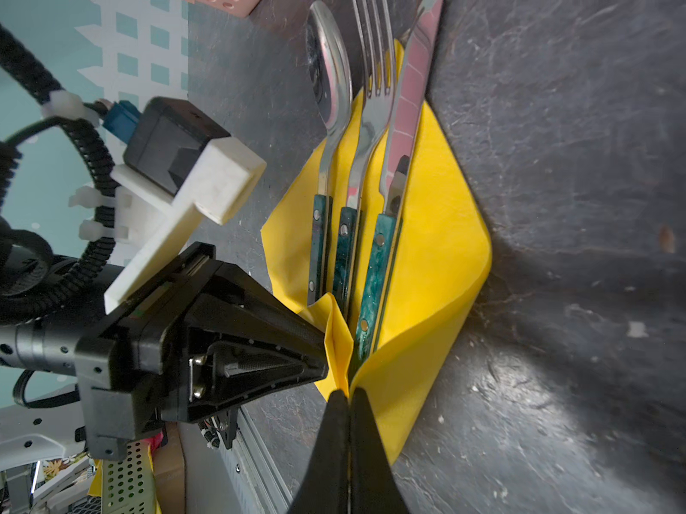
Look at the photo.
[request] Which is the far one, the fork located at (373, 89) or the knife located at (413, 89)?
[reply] fork
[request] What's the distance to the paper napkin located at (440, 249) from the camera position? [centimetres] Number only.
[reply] 12.9
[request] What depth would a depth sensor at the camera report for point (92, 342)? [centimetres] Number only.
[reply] 11.5
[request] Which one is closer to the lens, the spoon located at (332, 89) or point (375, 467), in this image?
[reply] point (375, 467)
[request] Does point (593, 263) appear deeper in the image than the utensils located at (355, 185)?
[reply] no
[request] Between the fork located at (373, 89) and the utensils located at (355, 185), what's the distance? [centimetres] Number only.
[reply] 4.9
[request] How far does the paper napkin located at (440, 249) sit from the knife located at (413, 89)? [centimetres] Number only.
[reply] 7.0
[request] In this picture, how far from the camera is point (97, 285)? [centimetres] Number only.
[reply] 15.0
